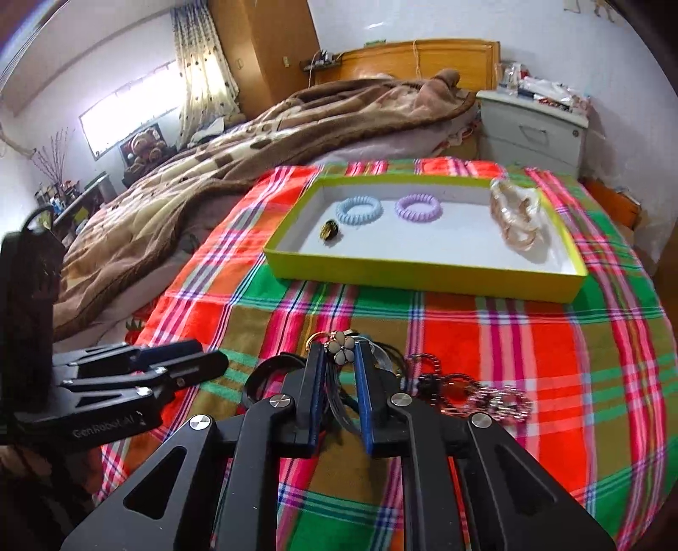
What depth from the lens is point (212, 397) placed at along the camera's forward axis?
0.17m

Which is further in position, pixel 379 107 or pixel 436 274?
pixel 379 107

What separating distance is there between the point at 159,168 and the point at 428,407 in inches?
69.39

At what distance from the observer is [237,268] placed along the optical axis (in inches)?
10.48

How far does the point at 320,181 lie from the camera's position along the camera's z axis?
31.3cm

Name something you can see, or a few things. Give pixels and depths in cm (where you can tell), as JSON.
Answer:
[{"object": "gold ring", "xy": [315, 337]}, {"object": "brown blanket", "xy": [254, 140], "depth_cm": 79.7}, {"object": "amber clip", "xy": [517, 220], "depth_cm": 18.4}, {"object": "grey nightstand", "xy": [534, 131], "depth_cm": 53.7}, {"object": "purple coil tie", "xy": [418, 207]}, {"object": "yellow-green box", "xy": [424, 277], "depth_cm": 18.5}]

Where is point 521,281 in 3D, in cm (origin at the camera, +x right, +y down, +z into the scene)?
(13.4, -0.2, 15.6)

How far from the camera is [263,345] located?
0.19 metres

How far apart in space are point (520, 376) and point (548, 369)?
25 millimetres

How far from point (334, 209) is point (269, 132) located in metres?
0.89

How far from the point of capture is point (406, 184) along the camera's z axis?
283mm

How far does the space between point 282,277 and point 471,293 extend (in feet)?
0.55

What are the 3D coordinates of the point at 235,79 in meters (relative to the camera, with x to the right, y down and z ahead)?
(-0.938, -1.902, 1.726)

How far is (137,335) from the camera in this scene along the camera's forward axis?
1.350 ft

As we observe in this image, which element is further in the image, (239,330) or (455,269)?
(239,330)

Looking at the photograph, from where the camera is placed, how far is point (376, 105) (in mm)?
889

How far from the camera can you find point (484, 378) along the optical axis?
5.53 inches

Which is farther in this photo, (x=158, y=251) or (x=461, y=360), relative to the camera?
(x=158, y=251)
